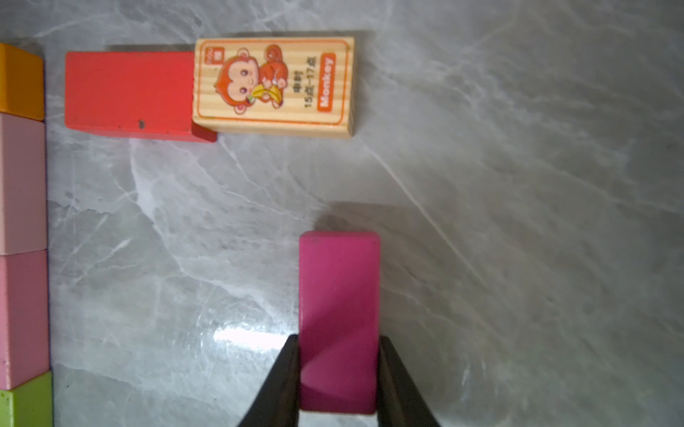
Seen from the hand camera, aiming at the wooden block @ <269, 85> calls for a shift up.
To bring the jaws onto the magenta block @ <338, 257> vertically in the wrist view, the gripper should travel 3.8 centimetres up.
Measured against the claw, the wooden block @ <269, 85> lies left.
To be in line with the magenta block @ <338, 257>, the fingertips should slide 0.1 centimetres to the left.
